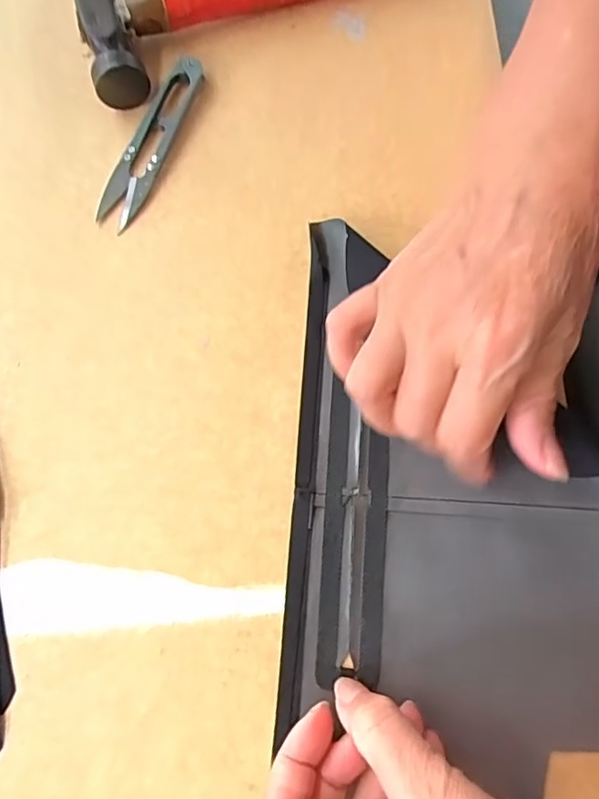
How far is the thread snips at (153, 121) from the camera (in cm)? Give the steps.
Edge pixels: (193, 58), (101, 223)
True size ≈ 10.2 cm
Size in pixels = √((193 - 101)² + (223 - 58)²) = 189 px
Focal length ≈ 550 px
Depth = focal length · true size / size in pixels = 550 · 10.2 / 189 = 29.7 cm
